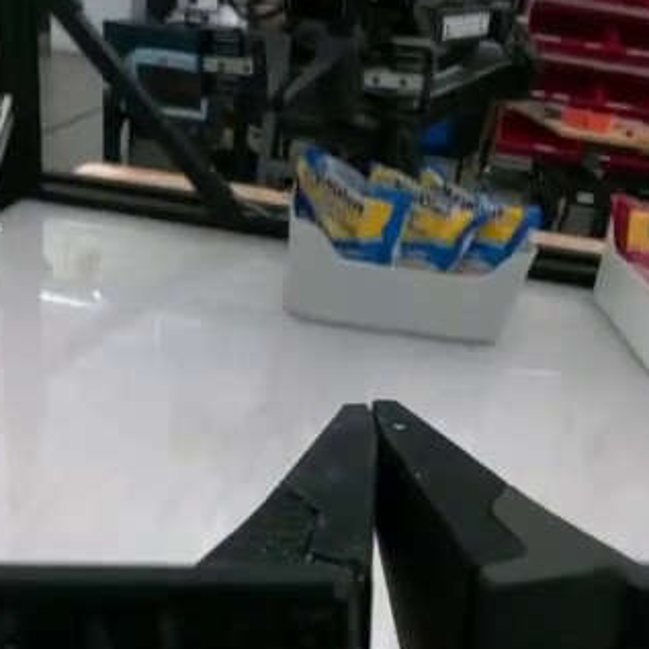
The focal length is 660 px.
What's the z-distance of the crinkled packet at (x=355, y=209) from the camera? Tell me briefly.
About 49.3 centimetres.

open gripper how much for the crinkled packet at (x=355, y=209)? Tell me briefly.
Roughly 5.3 centimetres.

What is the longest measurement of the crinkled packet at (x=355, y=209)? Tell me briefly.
Approximately 8.6 centimetres.

